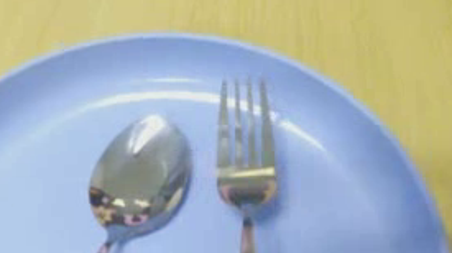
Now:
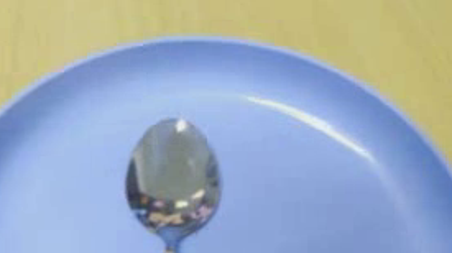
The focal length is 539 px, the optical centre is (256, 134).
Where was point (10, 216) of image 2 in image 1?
out of view
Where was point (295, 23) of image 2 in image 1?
[334, 33]
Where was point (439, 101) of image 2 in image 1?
out of view
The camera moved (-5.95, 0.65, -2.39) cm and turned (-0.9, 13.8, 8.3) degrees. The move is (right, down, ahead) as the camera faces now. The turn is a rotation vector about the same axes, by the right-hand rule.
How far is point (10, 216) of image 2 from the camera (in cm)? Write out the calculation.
In image 1: out of view, so can't triangulate
Depth by eye ≈ 20.0 cm
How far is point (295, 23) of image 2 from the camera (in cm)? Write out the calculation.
In image 1: (334, 33)
Lens distortion: too large to triangulate
Depth by eye ≈ 31.0 cm
